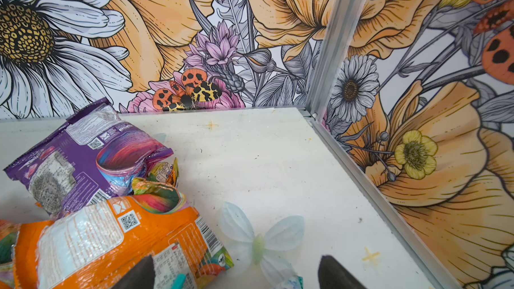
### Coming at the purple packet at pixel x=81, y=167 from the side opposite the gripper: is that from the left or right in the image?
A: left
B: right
A: left

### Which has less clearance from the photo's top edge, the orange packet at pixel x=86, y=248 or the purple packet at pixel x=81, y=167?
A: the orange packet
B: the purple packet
B: the purple packet

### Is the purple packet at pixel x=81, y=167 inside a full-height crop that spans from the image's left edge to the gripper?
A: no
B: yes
B: yes

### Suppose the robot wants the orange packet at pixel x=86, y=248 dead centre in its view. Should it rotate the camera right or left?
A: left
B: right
A: left

